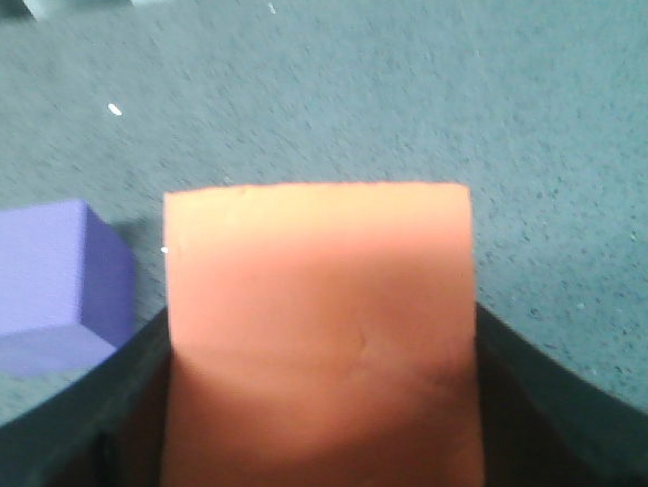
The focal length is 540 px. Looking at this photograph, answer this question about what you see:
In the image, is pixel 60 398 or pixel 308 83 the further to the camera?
pixel 308 83

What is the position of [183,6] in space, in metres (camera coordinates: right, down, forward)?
(-0.105, -0.178, 0.399)

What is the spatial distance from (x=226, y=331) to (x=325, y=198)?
0.094ft

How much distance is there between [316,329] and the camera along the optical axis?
0.094 meters

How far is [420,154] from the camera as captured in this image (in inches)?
12.71

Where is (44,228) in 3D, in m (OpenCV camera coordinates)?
(-0.127, -0.007, 0.247)

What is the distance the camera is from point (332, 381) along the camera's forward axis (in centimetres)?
9.4

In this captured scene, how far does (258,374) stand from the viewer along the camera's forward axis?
0.309 feet

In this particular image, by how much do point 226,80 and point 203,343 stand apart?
0.986 ft

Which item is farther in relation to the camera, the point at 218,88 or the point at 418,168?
the point at 218,88

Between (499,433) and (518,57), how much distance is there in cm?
31.7

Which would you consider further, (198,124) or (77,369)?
(198,124)

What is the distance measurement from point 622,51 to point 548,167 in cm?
10.6

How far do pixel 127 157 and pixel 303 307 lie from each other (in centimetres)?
28.0

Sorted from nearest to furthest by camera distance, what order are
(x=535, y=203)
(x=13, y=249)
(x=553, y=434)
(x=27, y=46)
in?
1. (x=553, y=434)
2. (x=13, y=249)
3. (x=535, y=203)
4. (x=27, y=46)

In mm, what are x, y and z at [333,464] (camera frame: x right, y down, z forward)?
(2, 37, 94)

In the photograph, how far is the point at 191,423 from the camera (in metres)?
0.095

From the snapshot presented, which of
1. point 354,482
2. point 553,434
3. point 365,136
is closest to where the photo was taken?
point 553,434

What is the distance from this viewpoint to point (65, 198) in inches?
12.90

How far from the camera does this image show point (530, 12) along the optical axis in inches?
14.35

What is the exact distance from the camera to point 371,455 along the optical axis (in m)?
0.094

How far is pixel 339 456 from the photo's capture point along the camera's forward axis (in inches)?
3.69

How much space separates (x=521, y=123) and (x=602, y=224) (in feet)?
0.252
